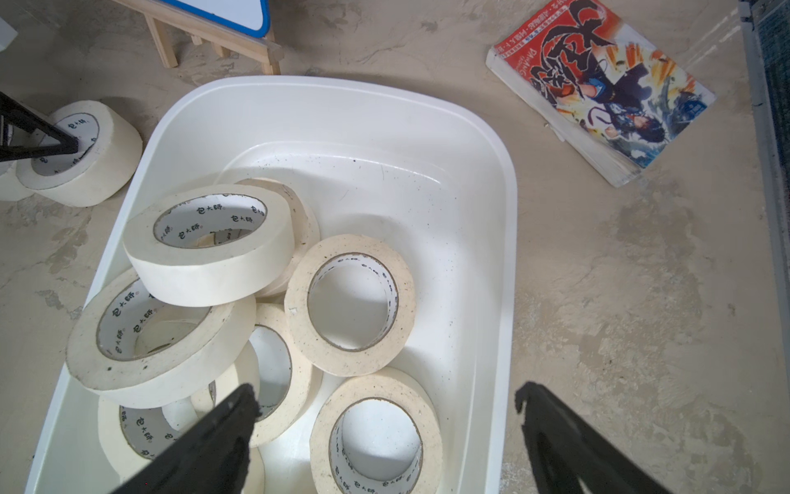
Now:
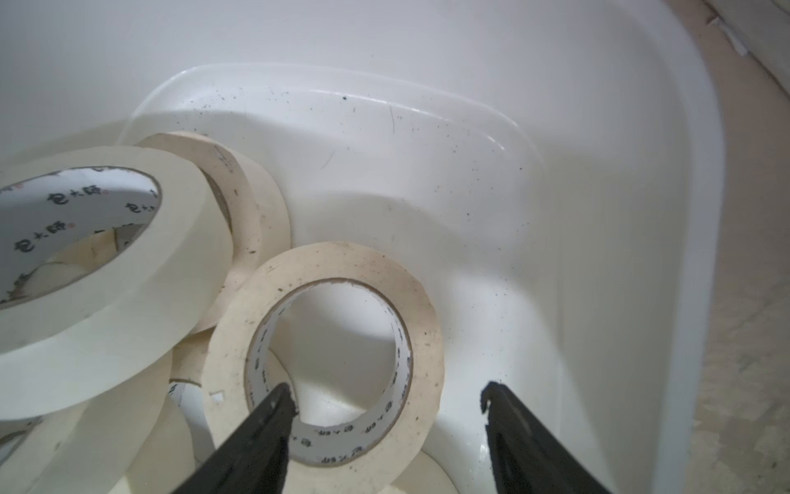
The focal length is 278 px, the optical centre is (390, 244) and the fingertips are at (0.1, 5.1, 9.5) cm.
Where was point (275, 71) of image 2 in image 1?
[313, 145]
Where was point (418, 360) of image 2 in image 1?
[401, 298]
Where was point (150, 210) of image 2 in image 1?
[245, 219]
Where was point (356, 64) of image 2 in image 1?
[362, 143]
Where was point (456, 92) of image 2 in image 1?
[416, 158]
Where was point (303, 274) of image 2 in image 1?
[337, 249]
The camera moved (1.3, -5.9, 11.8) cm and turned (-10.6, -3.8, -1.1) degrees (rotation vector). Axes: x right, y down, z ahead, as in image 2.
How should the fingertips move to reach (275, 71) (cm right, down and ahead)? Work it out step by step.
Match in image 1: (313, 145)
Lens distortion: small
Without the rotation = (313, 145) rotated by (10.6, 3.8, 1.1) degrees = (329, 83)
Disparity in x = 329 - 275 = 54 px
Pixels from centre = 329 - 390 = -61 px
Depth = (focal length · move right - pixels from centre · move ahead) / disparity = (278 · 1.3 - (-61) · 11.8) / 54 = (361.4 - (-719.8)) / 54 = 1081.2 / 54 = 20.0 cm
Right of the camera ≈ -8.2 cm
Down from the camera ≈ -11.6 cm
From the fingertips = (right, down, depth) - fingertips = (-8.2, -11.6, 20.0) - (0.1, 5.1, 9.5) = (-8.3, -16.7, 10.5) cm
Between the fingers? no
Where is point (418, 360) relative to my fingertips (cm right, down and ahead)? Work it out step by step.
Match in image 1: (401, 298)
Lens distortion: small
Without the rotation = (401, 298) rotated by (10.6, 3.8, 1.1) degrees = (419, 246)
Disparity in y = 246 - 360 = -114 px
Pixels from centre = 246 - 244 = 2 px
Depth = (focal length · move down - pixels from centre · move ahead) / disparity = (278 · (-5.9) - 2 · 11.8) / (-114) = (-1640.2 - 23.6) / (-114) = -1663.8 / (-114) = 14.6 cm
Right of the camera ≈ 1.5 cm
Down from the camera ≈ 5.7 cm
From the fingertips = (right, down, depth) - fingertips = (1.5, 5.7, 14.6) - (0.1, 5.1, 9.5) = (1.4, 0.6, 5.1) cm
Between the fingers? no
